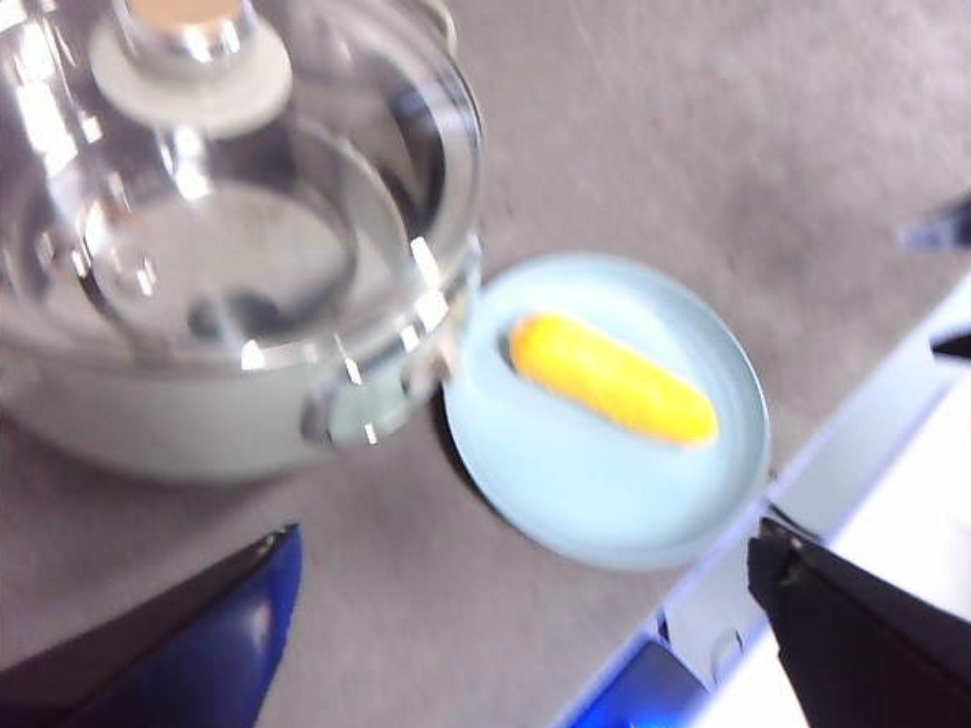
If the end effector should aim straight at the lid seen at (237, 181), what in-plane move is needed, in cm? -> 16.1 to the left; 3.7 up
Are my finger tips less than 20 cm off from the plate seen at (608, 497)? Reply YES or NO. -> NO
Does the corn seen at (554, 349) lie left or right of the jaws? -> right
How far is the corn from me, looking through this camera, in cm? Number only. -> 42.1
In the approach direction, what's the distance between the fingertips and the lid seen at (237, 181), in cm? Number only. -> 31.6
